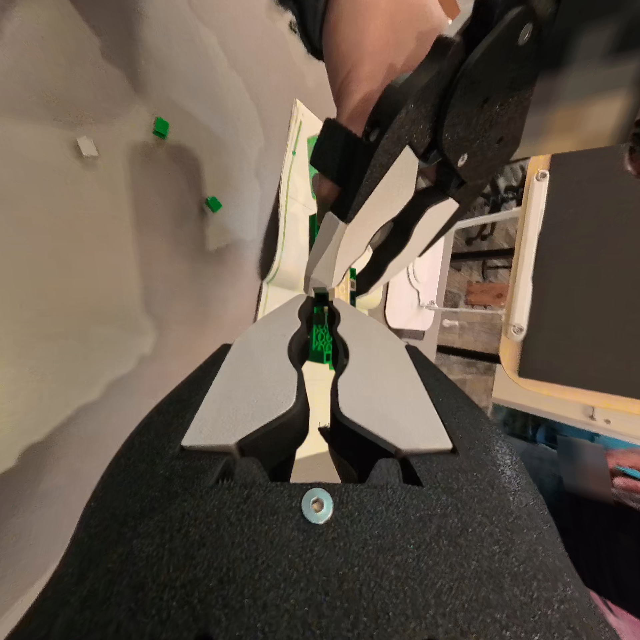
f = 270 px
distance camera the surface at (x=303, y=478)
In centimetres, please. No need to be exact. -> From the lens, the surface at (x=303, y=478) is about 34 centimetres away.
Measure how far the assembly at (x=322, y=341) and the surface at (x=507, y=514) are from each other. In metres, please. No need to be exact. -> The distance from the assembly at (x=322, y=341) to the surface at (x=507, y=514) is 0.13 metres.
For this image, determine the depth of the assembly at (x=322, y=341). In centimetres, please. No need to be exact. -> In camera coordinates, the assembly at (x=322, y=341) has a depth of 17 centimetres.
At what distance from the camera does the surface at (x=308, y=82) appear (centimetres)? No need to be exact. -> From where the picture was taken, the surface at (x=308, y=82) is about 29 centimetres away.
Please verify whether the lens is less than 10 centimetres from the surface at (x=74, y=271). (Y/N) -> N
